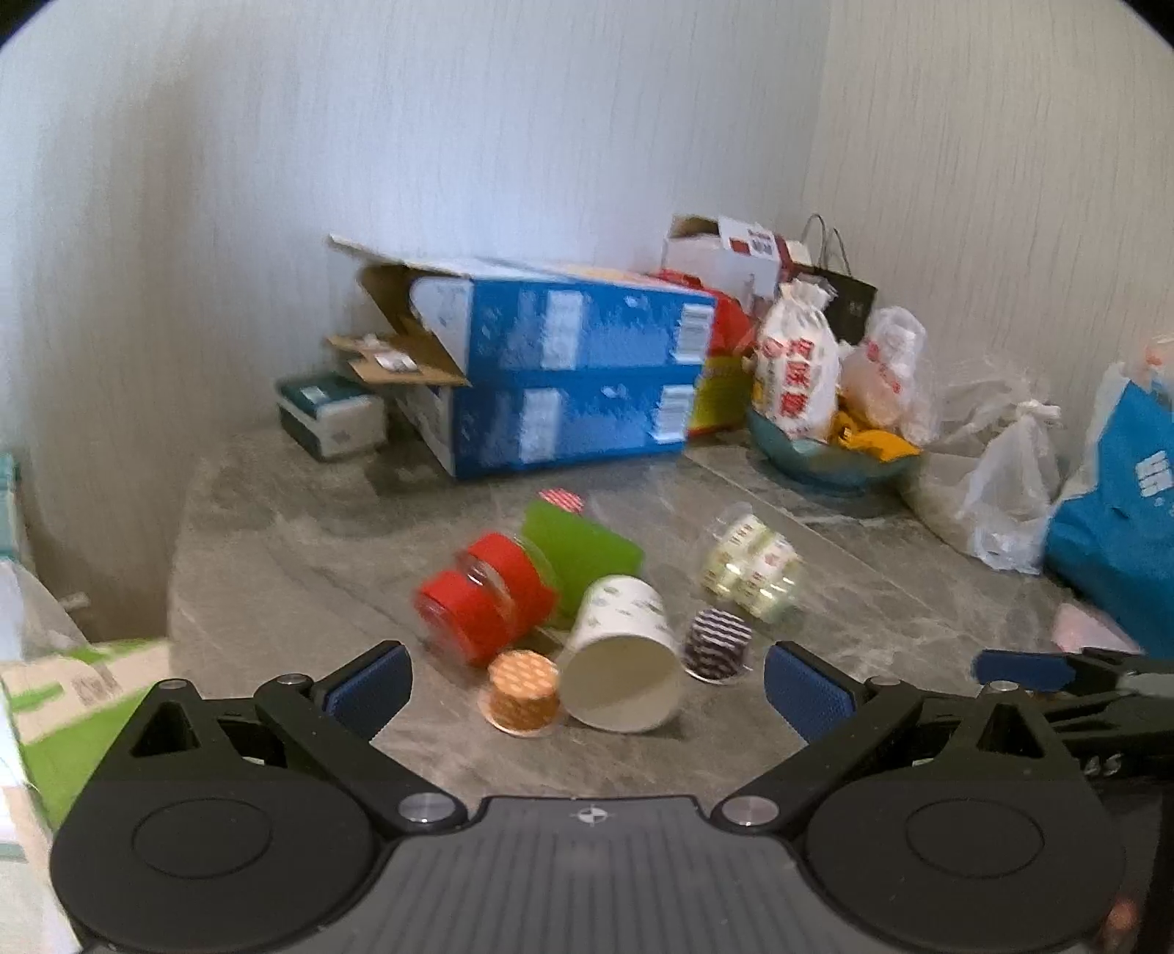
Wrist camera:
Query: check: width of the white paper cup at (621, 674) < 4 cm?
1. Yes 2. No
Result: 2.
